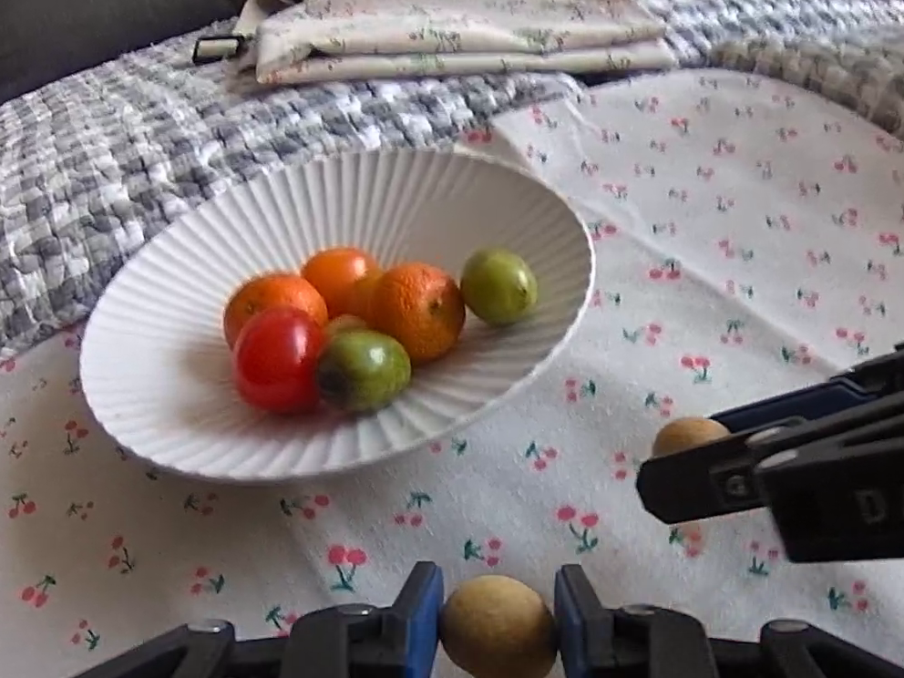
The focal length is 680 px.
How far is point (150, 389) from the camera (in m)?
0.240
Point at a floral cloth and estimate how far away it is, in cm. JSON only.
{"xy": [774, 241], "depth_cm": 32.1}
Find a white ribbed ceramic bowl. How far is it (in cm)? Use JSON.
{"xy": [156, 360], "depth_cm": 25.5}
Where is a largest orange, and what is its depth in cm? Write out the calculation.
Position in the image: (419, 310)
Edges: (383, 273), (455, 343)
Size in pixels = √((455 - 383)² + (343 - 273)²) = 100 px
Real size ≈ 3.7 cm
Depth = focal length × real size / size in pixels = 680 × 3.7 / 100 = 25.2 cm
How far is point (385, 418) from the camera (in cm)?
22.5
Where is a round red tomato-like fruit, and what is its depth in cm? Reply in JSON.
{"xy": [278, 347], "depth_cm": 22.3}
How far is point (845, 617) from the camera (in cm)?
18.2
